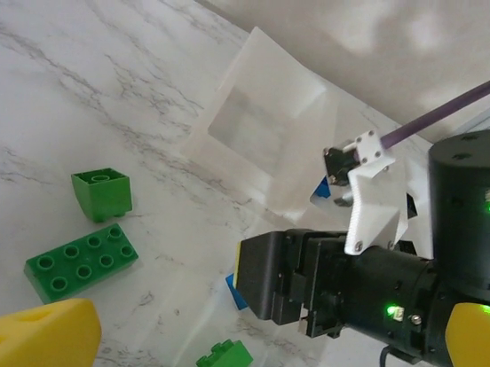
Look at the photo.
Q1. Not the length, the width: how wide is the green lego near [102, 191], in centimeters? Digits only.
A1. 3.9

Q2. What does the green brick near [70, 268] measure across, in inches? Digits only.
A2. 1.2

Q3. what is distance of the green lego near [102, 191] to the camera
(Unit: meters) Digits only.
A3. 0.255

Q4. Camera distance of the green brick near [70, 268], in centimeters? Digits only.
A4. 22.6

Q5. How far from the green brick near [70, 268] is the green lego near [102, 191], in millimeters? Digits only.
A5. 60

